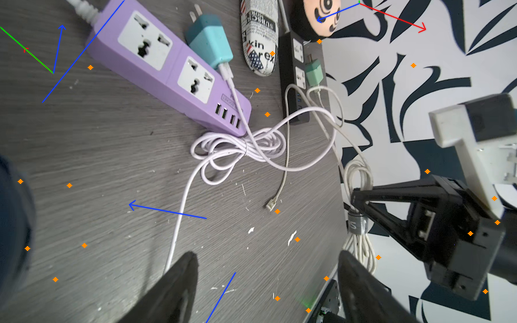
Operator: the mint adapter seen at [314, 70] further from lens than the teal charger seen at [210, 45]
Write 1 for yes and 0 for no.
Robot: 1
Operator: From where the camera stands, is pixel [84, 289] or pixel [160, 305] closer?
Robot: pixel [160, 305]
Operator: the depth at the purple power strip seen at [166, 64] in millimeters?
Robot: approximately 171 mm
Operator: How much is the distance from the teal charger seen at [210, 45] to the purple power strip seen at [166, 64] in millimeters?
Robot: approximately 52 mm
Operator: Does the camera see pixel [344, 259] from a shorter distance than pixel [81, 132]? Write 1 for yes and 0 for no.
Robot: 1
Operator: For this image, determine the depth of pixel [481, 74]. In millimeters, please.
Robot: approximately 402 mm
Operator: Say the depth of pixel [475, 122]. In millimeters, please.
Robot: approximately 150 mm
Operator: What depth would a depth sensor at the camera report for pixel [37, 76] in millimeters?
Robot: approximately 136 mm
